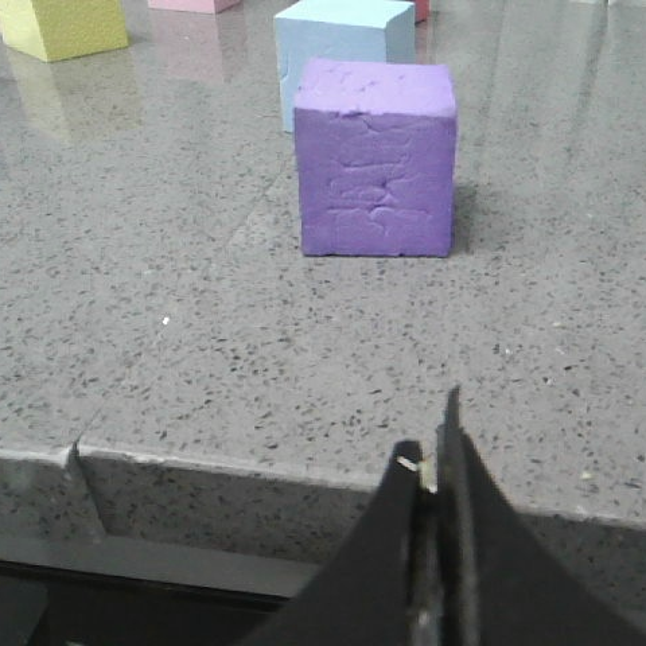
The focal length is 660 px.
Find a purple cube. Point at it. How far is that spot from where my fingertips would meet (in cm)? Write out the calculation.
Where the fingertips would meet: pixel (439, 489), depth ≈ 11.7 cm
Purple cube: pixel (376, 158), depth ≈ 24.1 cm
Forward = object depth − fingertip depth = 24.1 − 11.7 = 12.4 cm
Right of the fingertips ≈ -2.0 cm
Down from the fingertips ≈ -8.6 cm
Distance = √(forward² + right² + down²) = √(12.4² + (-2.0)² + (-8.6)²) = 15.2 cm
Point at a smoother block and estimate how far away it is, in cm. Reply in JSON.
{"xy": [343, 41], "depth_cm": 33.3}
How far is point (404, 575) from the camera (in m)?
0.076
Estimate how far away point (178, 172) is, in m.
0.321
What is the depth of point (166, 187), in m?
0.308
